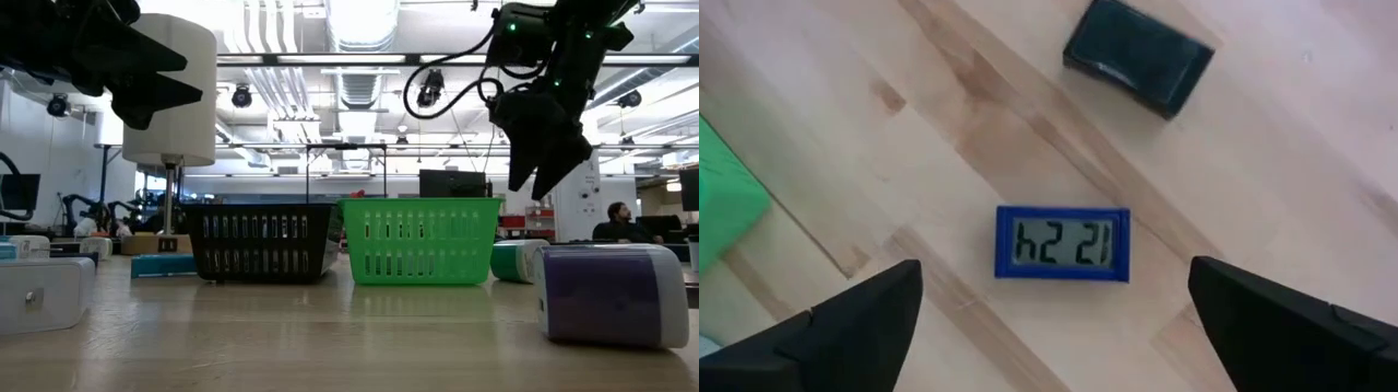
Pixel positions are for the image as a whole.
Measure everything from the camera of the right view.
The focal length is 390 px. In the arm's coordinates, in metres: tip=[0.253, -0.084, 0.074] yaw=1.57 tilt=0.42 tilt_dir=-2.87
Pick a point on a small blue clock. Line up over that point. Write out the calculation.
Small blue clock: pixel (1064, 244)
Spot straight below the gripper: (1071, 260)
Error right in the image ≈ -0.004 m
Error up in the image ≈ 0.007 m
Image right, in the arm's axes = (cos(yaw), sin(yaw)) = (cos(1.57), sin(1.57)) = (0.001, 1.000)
Image up, in the arm's axes = (-sin(yaw), cos(yaw)) = (-1.000, 0.001)
Move = error right · image right + error up · image up = -0.004 · (0.001, 1.000) + 0.007 · (-1.000, 0.001) = (-0.007, -0.004) m
Goal = tip + move = (0.253, -0.084) + (-0.007, -0.004) = (0.246, -0.088) m
Distance to move = √((-0.007)² + (-0.004)²) = 0.008 m
Lined up to begin with (within 0.02 m)? 0.008 < 0.02, so yes
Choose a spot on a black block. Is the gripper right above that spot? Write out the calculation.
Black block: pixel (1138, 54)
Spot straight below the gripper: (1071, 260)
Error right in the image ≈ 0.031 m
Error up in the image ≈ 0.093 m
Image right, in the arm's axes = (cos(yaw), sin(yaw)) = (cos(1.57), sin(1.57)) = (0.001, 1.000)
Image up, in the arm's axes = (-sin(yaw), cos(yaw)) = (-1.000, 0.001)
Move = error right · image right + error up · image up = 0.031 · (0.001, 1.000) + 0.093 · (-1.000, 0.001) = (-0.093, 0.031) m
Goal = tip + move = (0.253, -0.084) + (-0.093, 0.031) = (0.160, -0.053) m
Distance to move = √((-0.093)² + 0.031²) = 0.098 m
Lined up (within 0.02 m)? 0.098 ≥ 0.02, so no
